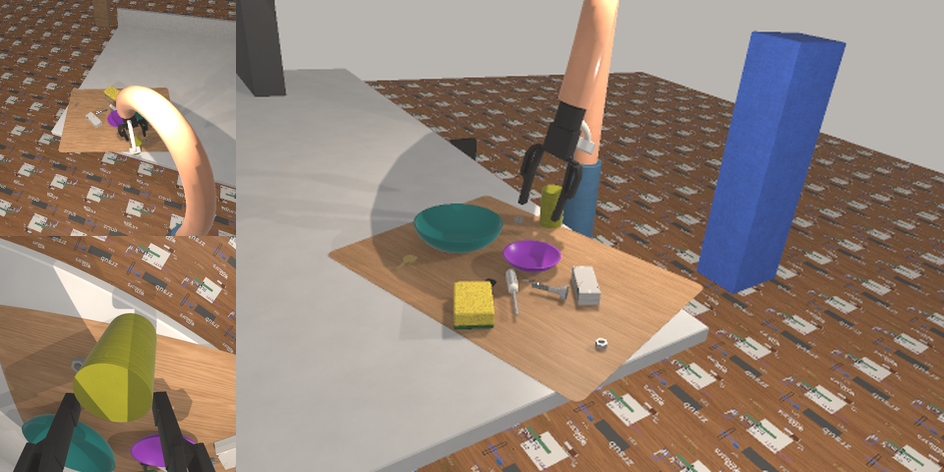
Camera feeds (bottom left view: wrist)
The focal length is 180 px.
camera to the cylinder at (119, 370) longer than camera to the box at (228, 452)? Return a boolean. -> false
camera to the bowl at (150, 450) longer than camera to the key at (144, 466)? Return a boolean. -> false
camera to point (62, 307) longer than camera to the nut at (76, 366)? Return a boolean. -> false
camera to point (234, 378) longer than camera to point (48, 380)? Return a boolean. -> false
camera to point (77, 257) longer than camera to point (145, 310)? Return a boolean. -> true
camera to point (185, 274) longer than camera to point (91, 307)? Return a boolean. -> true
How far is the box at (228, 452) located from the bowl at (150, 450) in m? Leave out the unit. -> 0.129
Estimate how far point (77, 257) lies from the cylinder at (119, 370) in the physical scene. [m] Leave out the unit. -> 0.923
